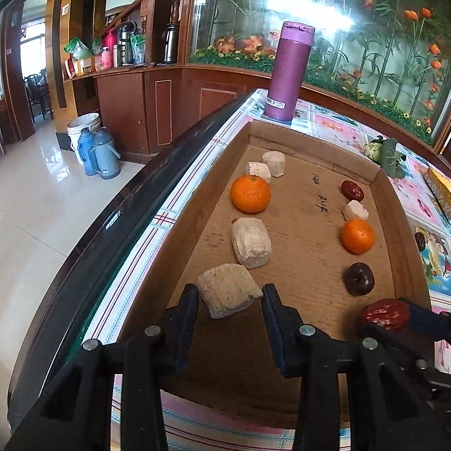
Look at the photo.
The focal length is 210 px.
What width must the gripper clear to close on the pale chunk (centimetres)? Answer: 3.0cm
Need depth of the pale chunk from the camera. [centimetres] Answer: 10.9cm
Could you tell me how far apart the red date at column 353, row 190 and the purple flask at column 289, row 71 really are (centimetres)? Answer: 26.7cm
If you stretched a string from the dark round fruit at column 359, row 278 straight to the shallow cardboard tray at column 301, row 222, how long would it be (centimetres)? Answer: 7.7cm
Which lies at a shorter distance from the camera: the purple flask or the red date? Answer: The red date
